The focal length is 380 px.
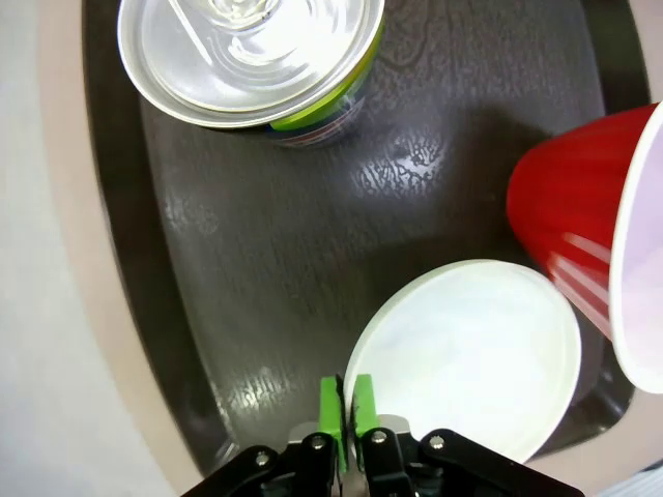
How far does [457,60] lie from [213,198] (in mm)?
136

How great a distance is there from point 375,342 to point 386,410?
36mm

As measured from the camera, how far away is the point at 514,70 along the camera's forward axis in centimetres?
15.4

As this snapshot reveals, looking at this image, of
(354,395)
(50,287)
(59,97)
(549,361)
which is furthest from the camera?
(50,287)

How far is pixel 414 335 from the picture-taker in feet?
0.48

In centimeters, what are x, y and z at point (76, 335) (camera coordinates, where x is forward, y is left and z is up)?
(20.5, 16.9, -5.4)

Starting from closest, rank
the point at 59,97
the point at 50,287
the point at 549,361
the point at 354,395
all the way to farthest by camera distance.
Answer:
the point at 354,395 → the point at 549,361 → the point at 59,97 → the point at 50,287

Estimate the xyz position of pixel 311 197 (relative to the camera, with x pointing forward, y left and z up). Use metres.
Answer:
(0.175, 0.009, 0.027)

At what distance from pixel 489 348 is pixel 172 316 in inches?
6.22

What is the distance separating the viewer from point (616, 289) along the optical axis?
72mm

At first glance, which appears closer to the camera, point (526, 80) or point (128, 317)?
point (526, 80)

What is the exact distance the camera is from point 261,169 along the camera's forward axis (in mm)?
173

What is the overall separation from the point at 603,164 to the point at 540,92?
0.310 ft

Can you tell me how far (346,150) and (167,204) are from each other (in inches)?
3.71

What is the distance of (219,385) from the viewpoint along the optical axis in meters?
0.21

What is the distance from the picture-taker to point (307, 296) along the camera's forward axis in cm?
18.9

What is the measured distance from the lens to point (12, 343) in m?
0.21

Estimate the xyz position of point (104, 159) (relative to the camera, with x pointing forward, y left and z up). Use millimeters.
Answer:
(152, 108, 45)

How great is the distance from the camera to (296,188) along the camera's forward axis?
0.572 ft

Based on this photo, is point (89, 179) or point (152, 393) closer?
point (89, 179)

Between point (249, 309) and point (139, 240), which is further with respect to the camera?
point (249, 309)

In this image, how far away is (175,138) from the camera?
170mm

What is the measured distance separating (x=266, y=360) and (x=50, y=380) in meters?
0.18
